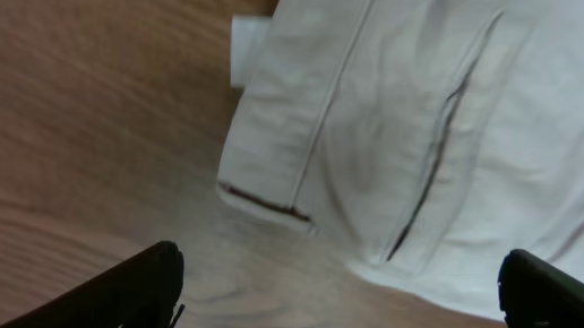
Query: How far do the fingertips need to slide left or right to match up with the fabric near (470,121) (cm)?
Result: Right 7.4 cm
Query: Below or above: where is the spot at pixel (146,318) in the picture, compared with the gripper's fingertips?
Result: Below
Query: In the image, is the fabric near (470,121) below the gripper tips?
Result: No
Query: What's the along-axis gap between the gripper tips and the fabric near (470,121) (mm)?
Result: About 127 mm
